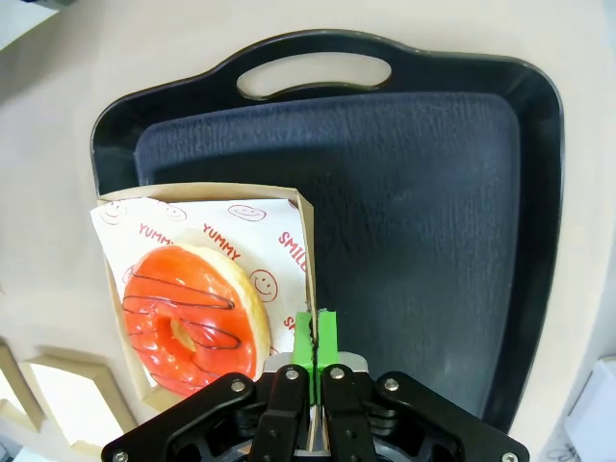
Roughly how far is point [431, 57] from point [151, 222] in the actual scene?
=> Roughly 167 mm
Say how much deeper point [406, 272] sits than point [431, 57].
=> Roughly 61 mm
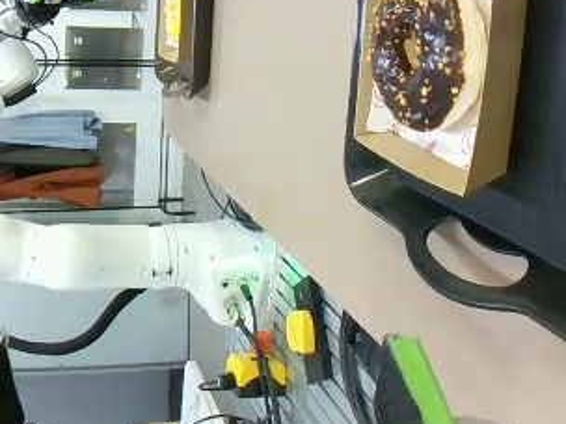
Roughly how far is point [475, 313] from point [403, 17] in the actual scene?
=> Roughly 180 mm
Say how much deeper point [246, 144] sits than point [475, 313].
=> Roughly 391 mm
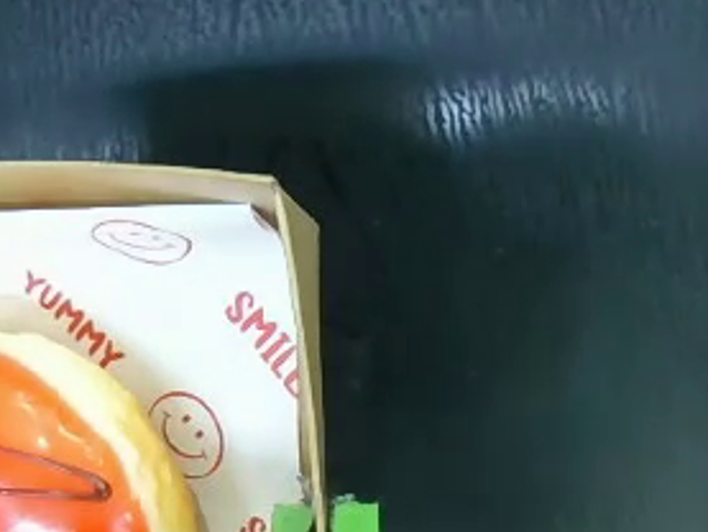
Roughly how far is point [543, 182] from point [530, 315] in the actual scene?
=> Roughly 40 mm
